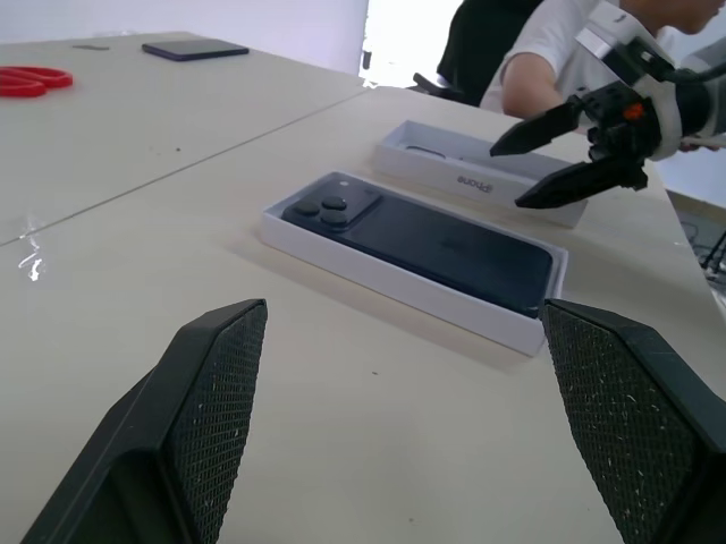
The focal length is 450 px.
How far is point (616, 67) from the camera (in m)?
0.280
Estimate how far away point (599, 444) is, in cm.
7.8
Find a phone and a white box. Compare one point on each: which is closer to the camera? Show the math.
Phone: at (523, 265), depth ≈ 25.2 cm
White box: at (507, 328), depth ≈ 21.9 cm
Depths: 21.9 < 25.2
Answer: white box
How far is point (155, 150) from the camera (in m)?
0.361
